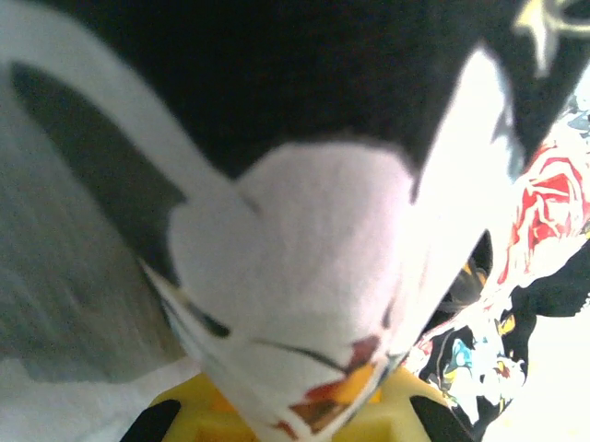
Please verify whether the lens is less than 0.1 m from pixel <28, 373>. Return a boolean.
true
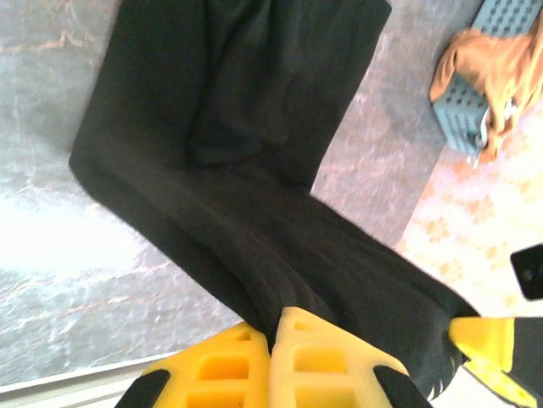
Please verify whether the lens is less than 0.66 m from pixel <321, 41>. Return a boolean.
true
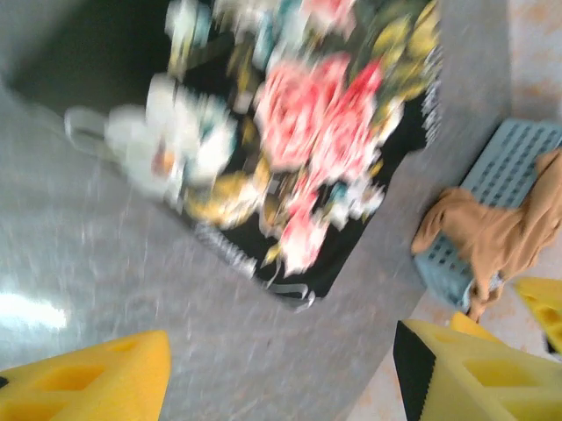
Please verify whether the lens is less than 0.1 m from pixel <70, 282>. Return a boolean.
false
